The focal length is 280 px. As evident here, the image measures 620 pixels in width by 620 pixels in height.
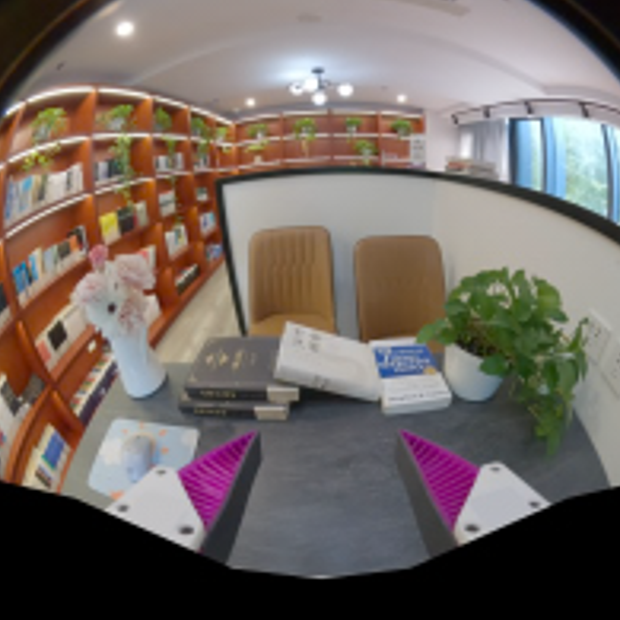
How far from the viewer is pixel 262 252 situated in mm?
1331

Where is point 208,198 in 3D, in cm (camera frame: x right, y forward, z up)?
(-144.2, 353.0, 158.5)

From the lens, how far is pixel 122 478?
0.36 metres

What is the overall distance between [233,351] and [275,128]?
451.5cm

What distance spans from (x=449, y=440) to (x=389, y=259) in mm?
806

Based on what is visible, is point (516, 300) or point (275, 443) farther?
point (275, 443)

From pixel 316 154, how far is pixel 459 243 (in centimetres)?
376.7

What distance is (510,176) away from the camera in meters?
2.58

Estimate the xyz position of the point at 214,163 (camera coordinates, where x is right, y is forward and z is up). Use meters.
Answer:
(-1.377, 3.421, 2.109)

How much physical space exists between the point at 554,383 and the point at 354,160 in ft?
14.88

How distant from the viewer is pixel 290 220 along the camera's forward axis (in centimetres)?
138.9

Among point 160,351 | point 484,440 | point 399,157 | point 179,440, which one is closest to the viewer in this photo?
point 484,440

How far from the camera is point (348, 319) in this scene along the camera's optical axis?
159.6 cm

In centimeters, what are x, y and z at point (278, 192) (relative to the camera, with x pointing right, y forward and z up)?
(-16.6, 132.8, 60.2)

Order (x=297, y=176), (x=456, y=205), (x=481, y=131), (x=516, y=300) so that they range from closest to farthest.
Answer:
(x=516, y=300) → (x=456, y=205) → (x=297, y=176) → (x=481, y=131)

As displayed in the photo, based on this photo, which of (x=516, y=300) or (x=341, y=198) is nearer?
(x=516, y=300)

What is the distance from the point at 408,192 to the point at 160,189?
2338 mm

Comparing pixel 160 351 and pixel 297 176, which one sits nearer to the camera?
pixel 297 176

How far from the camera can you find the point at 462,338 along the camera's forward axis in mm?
473

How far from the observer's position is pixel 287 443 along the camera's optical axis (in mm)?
458

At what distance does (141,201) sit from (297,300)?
6.049 feet

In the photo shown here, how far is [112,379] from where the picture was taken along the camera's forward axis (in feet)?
5.16

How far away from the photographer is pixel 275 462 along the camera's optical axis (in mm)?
422
